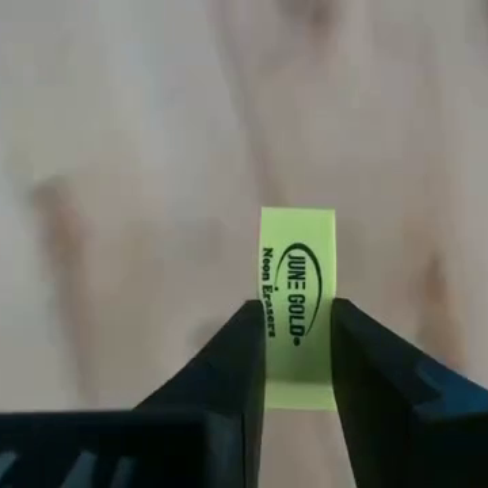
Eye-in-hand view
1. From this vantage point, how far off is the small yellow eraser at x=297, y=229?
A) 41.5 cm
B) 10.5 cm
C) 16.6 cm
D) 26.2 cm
B
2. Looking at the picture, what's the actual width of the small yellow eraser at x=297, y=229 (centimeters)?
1.5 cm
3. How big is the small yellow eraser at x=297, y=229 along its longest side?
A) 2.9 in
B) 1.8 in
B
